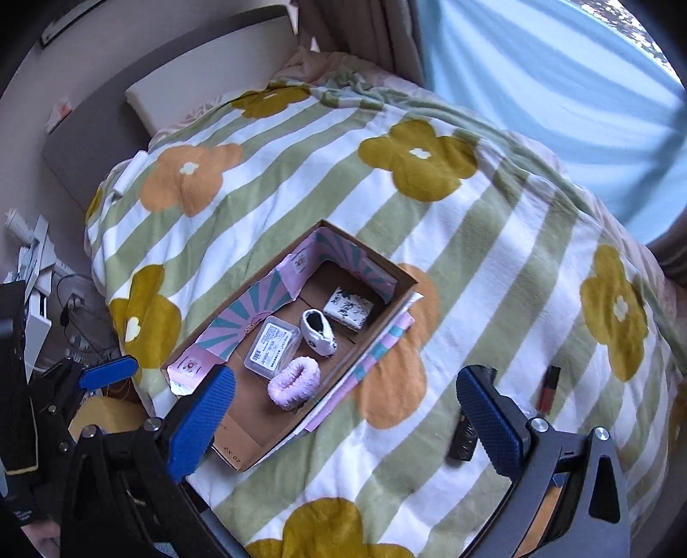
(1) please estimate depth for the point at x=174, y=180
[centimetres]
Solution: Approx. 48.9 cm
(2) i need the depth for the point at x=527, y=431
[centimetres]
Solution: Approx. 6.0 cm
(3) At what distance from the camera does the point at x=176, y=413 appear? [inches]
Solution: Approx. 2.8 in
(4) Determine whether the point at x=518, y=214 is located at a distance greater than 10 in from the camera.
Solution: Yes
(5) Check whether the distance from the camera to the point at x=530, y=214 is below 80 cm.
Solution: Yes
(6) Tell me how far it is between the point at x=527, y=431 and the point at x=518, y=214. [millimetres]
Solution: Approx. 531 mm
